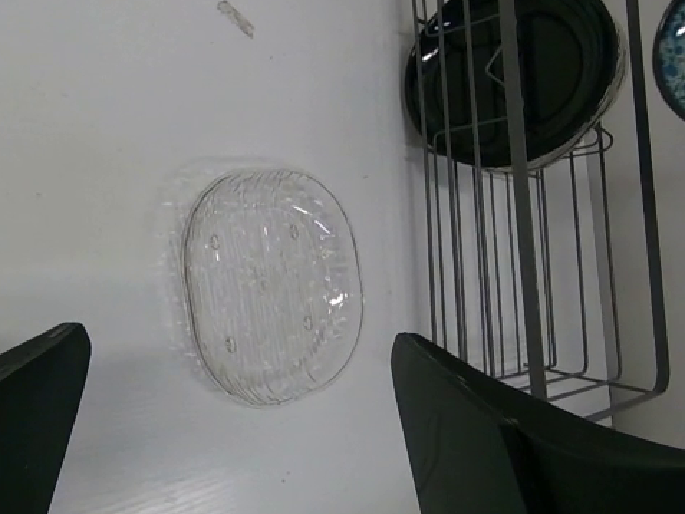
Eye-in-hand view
closer to fingertips, the black plate near 567,33 vs the small scuff near 226,9: the small scuff
gripper advance to level with the dish rack near 533,303: 0.133 m
TCP lateral offset to the dish rack near 533,303: 0.179 m right
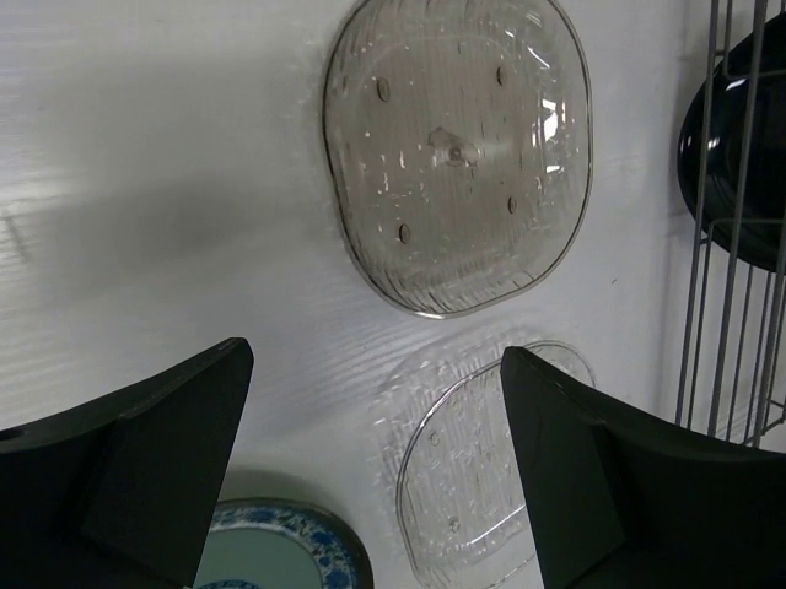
closer to fingertips, the dish rack near 746,408 vs the teal plate near 265,542: the teal plate
